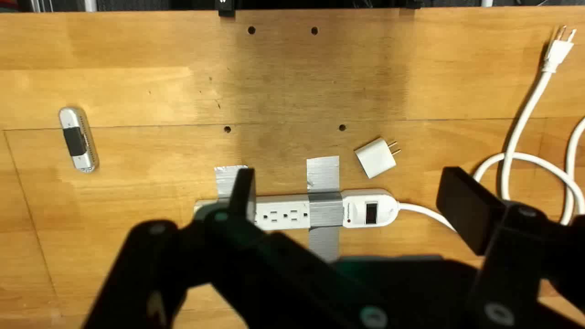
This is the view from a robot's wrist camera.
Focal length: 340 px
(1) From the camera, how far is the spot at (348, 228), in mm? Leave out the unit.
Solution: 517
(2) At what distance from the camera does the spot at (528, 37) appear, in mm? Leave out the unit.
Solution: 438
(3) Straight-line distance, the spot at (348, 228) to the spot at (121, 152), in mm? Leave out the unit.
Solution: 353
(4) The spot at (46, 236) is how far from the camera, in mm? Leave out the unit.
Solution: 519
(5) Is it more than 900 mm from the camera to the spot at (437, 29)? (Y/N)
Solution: N
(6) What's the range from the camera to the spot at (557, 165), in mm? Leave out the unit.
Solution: 490
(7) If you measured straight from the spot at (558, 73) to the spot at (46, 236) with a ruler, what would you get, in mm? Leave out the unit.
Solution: 777
